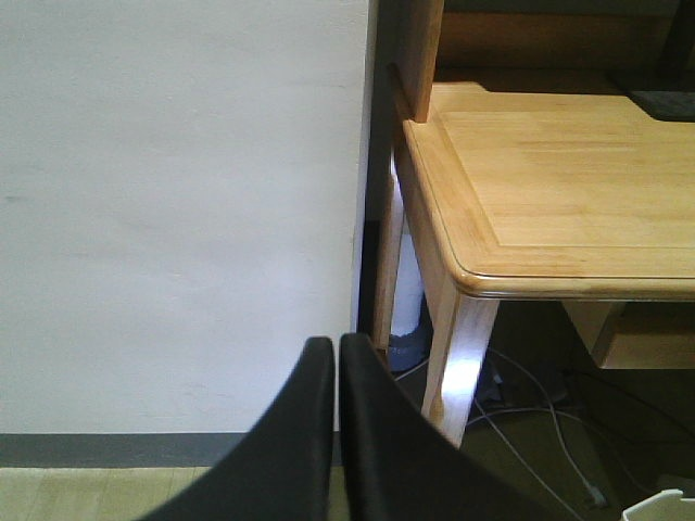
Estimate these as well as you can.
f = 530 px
which farther the point at (x=43, y=474) vs the point at (x=551, y=46): The point at (x=43, y=474)
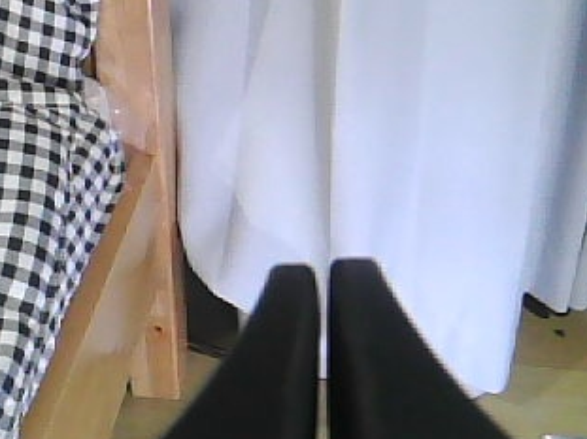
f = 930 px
which farther the point at (x=382, y=144) vs the point at (x=348, y=407): The point at (x=382, y=144)
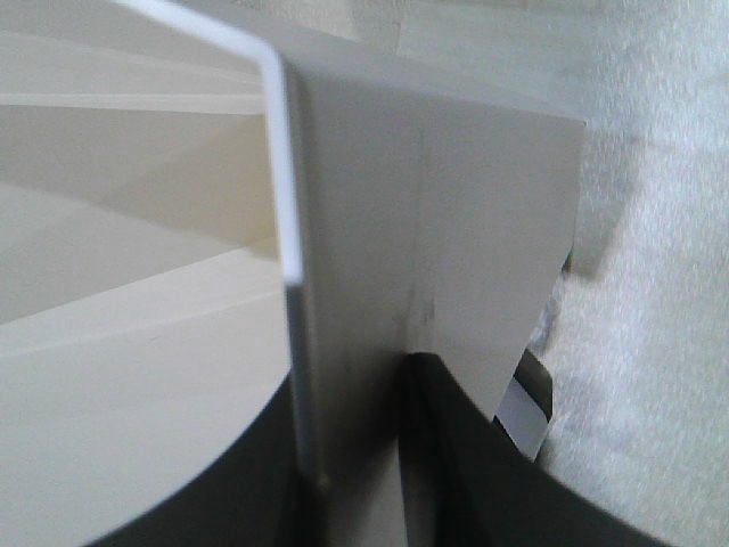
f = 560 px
which farther the point at (x=404, y=434) vs the point at (x=78, y=241): The point at (x=78, y=241)
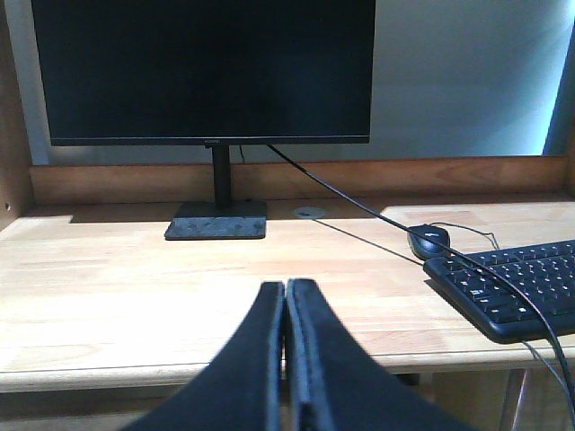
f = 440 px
which farther the point at (x=338, y=366) vs the point at (x=408, y=190): The point at (x=408, y=190)
